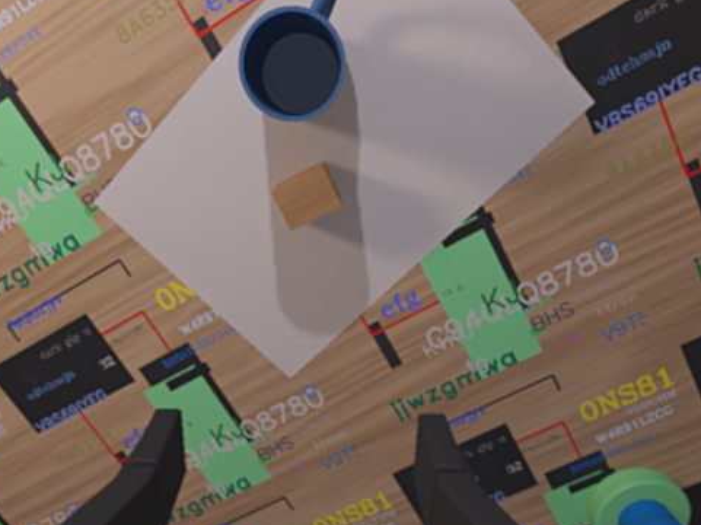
Prompt: How far would I have to move to get from the surface at x=111, y=309 to the surface at x=185, y=228 in a straight line?
Response: Approximately 10.7 centimeters

Prompt: What's the depth of the mug at x=295, y=56 in this frame?
Response: Approximately 43.2 centimeters

Prompt: What's the depth to the block at x=306, y=196?
Response: Approximately 41.7 centimeters

Prompt: What's the z-distance of the surface at x=168, y=95 from the camera?
Response: Approximately 44.0 centimeters

